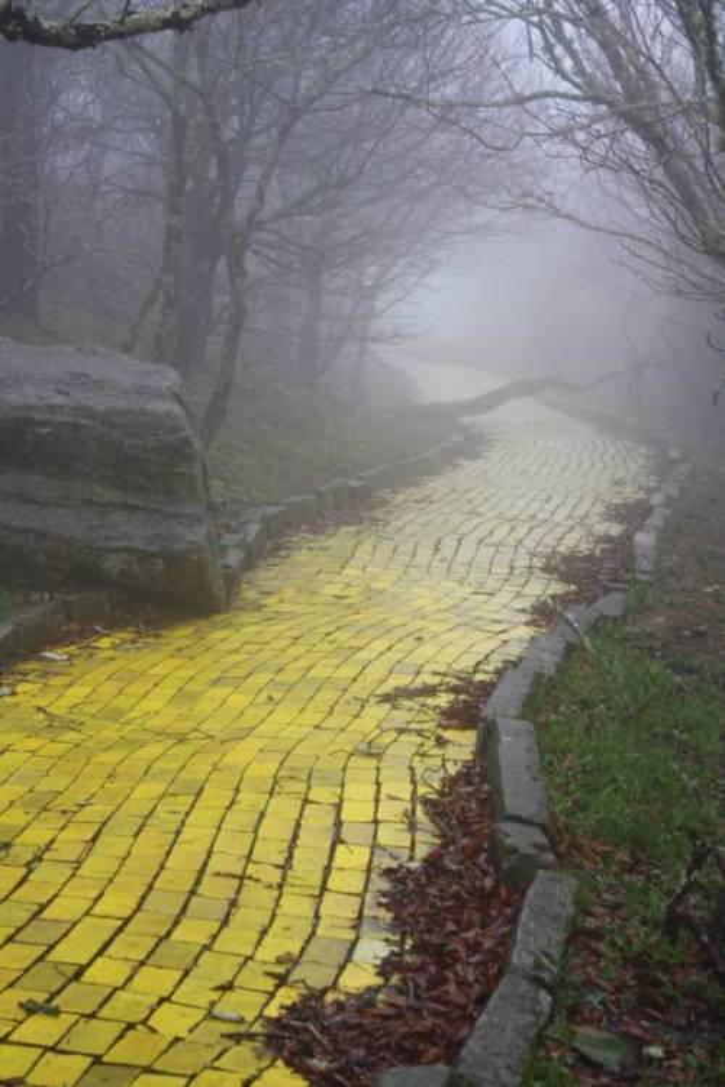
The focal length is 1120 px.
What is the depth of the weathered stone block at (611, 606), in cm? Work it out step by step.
Edge pixels: (595, 604), (627, 604)
Real span: about 22.6 cm
Apparent span = 627 - 595 = 32 px
Distance = focal length * real span / apparent span = 1120 * 22.6 / 32 = 791.0 cm
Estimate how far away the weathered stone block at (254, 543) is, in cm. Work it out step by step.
Edge pixels: (256, 521), (249, 565)
Real span: about 38.9 cm
Apparent span = sqrt((256 - 249)^2 + (565 - 521)^2) = 45 px
Distance = focal length * real span / apparent span = 1120 * 38.9 / 45 = 968.2 cm
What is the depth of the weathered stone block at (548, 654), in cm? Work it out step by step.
Edge pixels: (560, 626), (535, 674)
Real span: about 31.6 cm
Apparent span = sqrt((560 - 535)^2 + (674 - 626)^2) = 54 px
Distance = focal length * real span / apparent span = 1120 * 31.6 / 54 = 655.4 cm
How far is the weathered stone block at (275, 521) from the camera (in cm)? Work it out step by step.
Edge pixels: (275, 504), (275, 538)
Real span: about 31.4 cm
Apparent span = 538 - 504 = 34 px
Distance = focal length * real span / apparent span = 1120 * 31.4 / 34 = 1034.4 cm
